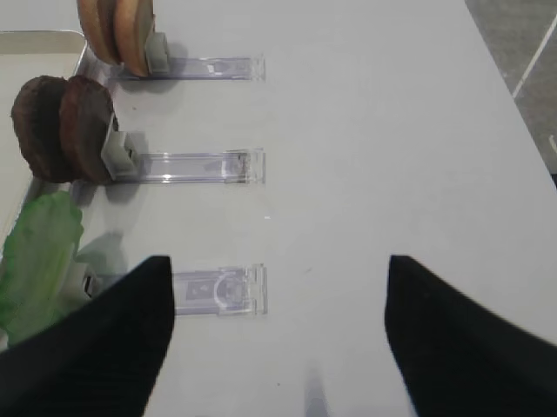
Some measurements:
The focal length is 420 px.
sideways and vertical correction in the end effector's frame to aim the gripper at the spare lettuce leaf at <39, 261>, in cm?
14.9 centimeters to the left, 6.9 centimeters down
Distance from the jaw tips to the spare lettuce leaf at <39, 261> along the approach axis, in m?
approximately 0.129 meters
